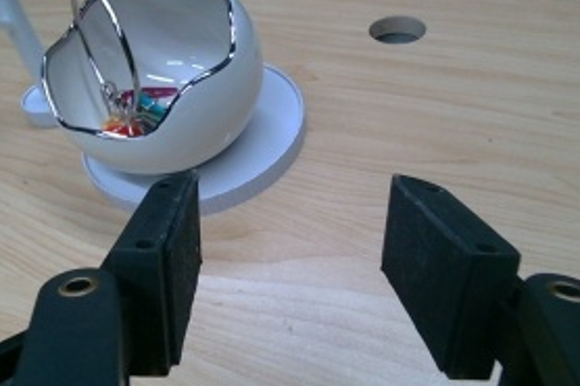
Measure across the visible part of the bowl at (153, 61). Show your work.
Actual size ≈ 13.6 cm
Opposite edges: (42, 70), (261, 70)
Size in the image = 261 - 42 = 219 px
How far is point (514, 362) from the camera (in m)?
0.070
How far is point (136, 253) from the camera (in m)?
0.074
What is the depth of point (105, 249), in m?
0.287
